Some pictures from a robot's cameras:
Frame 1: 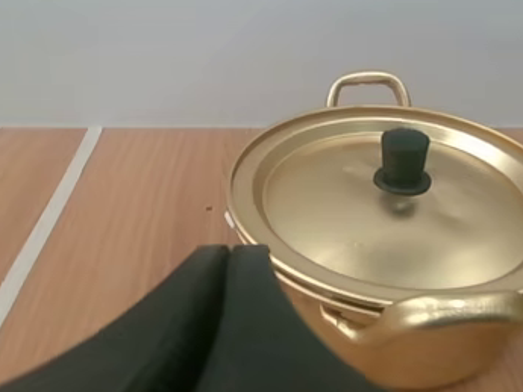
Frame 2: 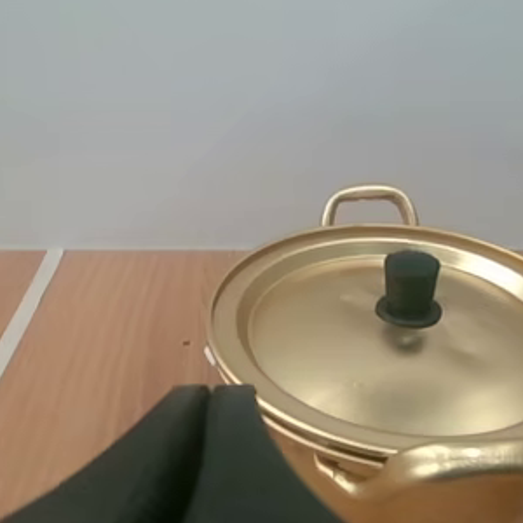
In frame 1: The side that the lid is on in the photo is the right.
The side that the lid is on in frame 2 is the right.
